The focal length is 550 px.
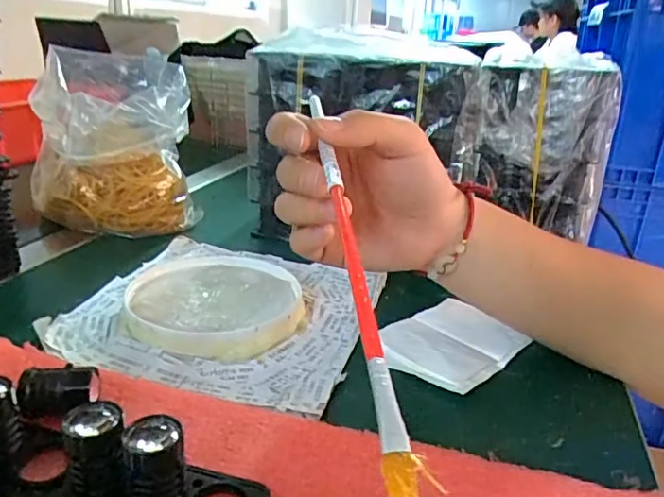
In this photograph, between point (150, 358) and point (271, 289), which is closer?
point (150, 358)

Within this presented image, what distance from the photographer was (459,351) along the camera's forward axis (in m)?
0.349

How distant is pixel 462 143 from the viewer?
1.462 ft

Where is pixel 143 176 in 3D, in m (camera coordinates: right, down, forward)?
(-0.174, -0.067, 0.505)

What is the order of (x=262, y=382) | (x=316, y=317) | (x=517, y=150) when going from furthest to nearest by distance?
(x=517, y=150), (x=316, y=317), (x=262, y=382)

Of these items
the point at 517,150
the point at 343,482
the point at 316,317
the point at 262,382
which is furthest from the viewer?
the point at 517,150

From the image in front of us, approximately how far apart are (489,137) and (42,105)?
0.385 metres

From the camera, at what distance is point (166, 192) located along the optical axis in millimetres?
507

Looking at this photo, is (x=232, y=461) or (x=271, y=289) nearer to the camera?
(x=232, y=461)

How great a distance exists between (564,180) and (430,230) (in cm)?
19.3

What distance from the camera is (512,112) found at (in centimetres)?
42.8

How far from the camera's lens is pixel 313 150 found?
255 millimetres

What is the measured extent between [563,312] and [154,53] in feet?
2.817

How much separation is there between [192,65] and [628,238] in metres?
0.732

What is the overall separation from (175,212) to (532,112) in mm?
329

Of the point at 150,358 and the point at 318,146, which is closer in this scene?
the point at 318,146

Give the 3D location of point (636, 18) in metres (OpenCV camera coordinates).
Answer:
(0.402, -0.305, 0.723)

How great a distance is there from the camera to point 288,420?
0.276 meters

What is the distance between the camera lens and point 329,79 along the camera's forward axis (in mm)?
462

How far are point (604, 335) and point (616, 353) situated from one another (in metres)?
0.014

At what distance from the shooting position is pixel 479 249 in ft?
1.026

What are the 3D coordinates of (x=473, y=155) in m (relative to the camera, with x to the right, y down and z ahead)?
(0.116, -0.076, 0.448)

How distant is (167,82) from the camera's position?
1.767 feet
